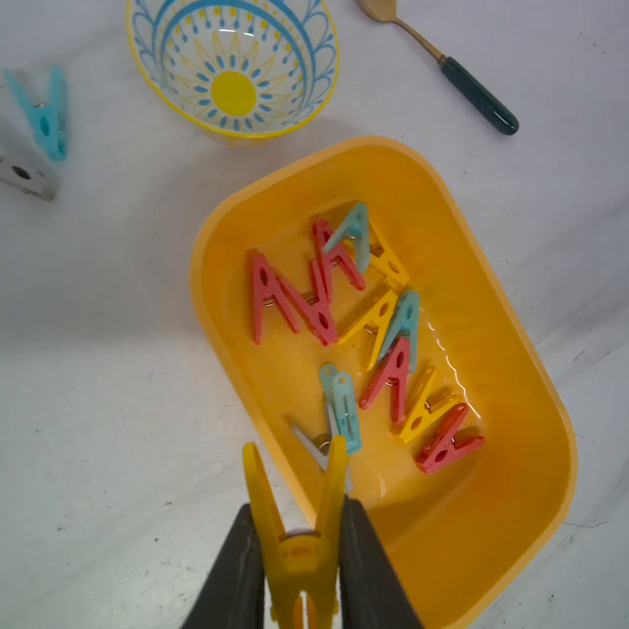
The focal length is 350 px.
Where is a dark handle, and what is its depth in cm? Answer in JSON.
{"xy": [487, 103], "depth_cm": 29.1}
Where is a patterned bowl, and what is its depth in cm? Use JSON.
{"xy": [239, 62], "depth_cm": 25.1}
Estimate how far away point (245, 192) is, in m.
0.183
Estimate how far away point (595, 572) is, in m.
0.284
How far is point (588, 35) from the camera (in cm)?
34.4
